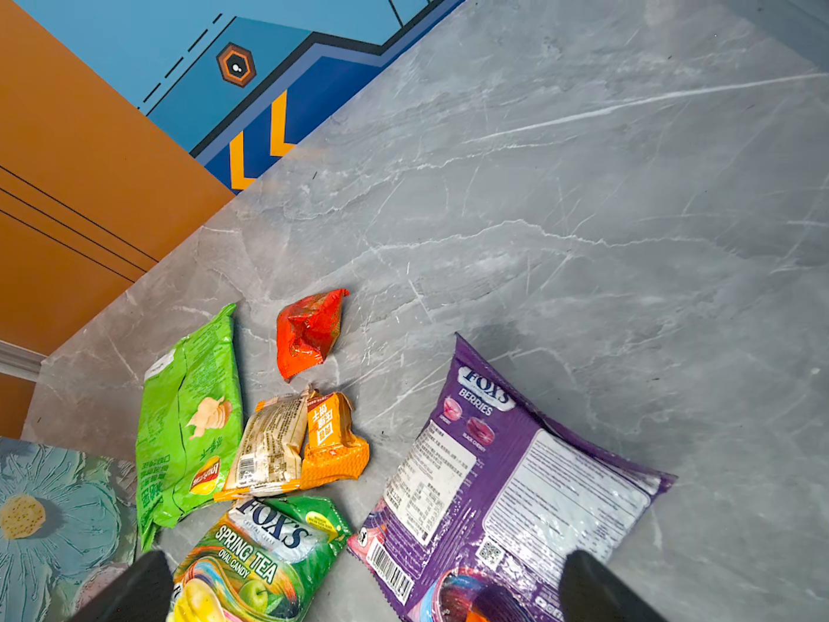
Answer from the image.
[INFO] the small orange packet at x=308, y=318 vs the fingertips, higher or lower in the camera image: higher
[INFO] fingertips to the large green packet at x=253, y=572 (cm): 23.0
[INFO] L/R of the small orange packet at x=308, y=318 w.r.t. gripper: left
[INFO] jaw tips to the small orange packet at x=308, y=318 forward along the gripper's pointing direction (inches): 10.7
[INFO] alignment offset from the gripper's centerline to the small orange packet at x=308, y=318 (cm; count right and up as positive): [-4.7, -5.6]
